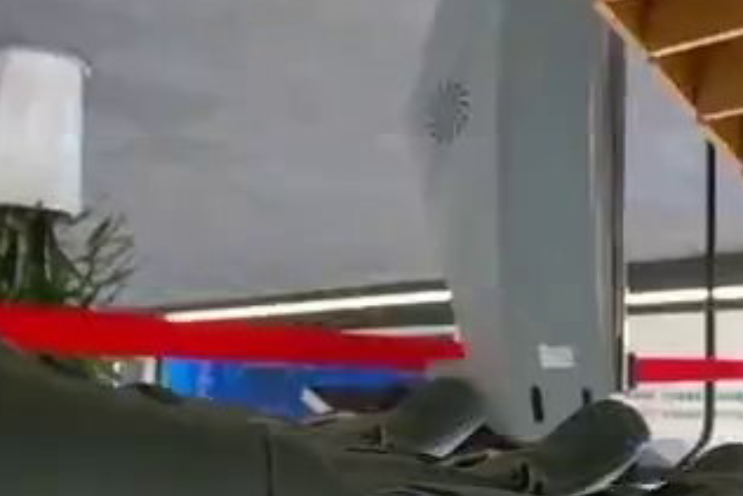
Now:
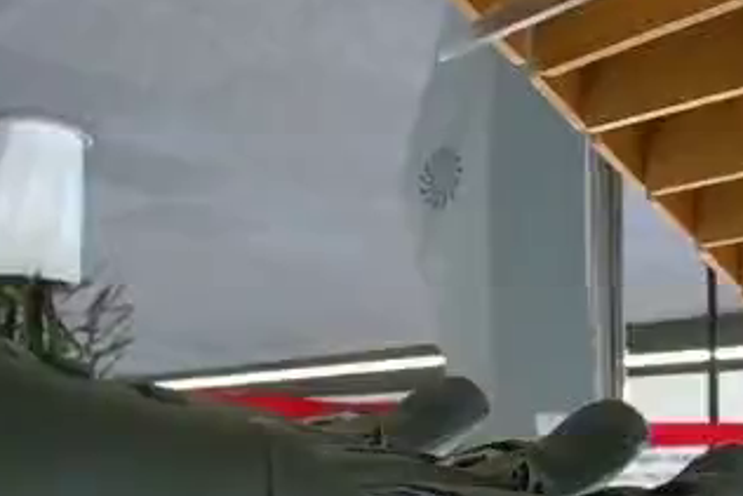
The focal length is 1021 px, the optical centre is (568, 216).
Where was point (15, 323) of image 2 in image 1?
[17, 253]
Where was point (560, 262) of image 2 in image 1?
[566, 198]
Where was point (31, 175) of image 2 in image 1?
[30, 105]
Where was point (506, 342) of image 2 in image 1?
[510, 281]
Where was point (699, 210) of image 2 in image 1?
out of view
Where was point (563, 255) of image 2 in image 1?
[568, 191]
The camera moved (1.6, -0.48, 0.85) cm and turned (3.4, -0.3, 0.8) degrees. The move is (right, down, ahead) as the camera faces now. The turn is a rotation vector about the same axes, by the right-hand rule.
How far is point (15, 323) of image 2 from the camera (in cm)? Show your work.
In image 1: (17, 253)
Lens distortion: small
Corrected for the turn = (17, 253) rotated by (-3.4, 0.3, -0.8) degrees = (23, 321)
Parallax in x = 23 - 15 = 8 px, too small to triangulate
Estimated depth ≈ 260.3 cm
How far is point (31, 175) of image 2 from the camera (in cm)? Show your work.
In image 1: (30, 105)
Lens distortion: small
Corrected for the turn = (30, 105) rotated by (-3.4, 0.3, -0.8) degrees = (38, 174)
Parallax in x = 38 - 31 = 7 px, too small to triangulate
Estimated depth ≈ 268.8 cm
